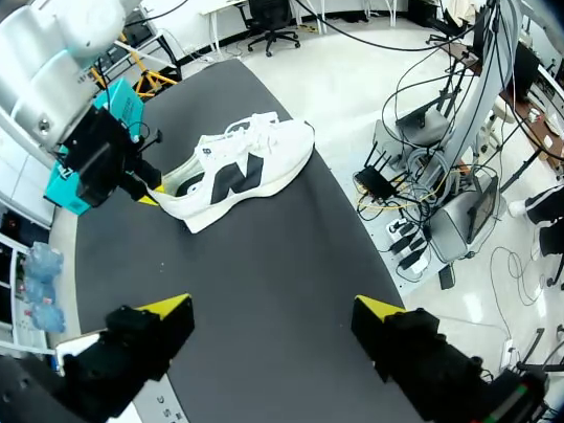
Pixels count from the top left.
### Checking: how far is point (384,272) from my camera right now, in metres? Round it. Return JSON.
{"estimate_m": 0.30}

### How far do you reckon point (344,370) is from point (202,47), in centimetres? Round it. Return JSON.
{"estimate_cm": 371}

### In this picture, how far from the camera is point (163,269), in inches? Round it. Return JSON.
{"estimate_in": 14}

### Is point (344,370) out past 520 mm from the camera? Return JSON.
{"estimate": false}

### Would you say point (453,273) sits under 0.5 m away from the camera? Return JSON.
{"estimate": false}

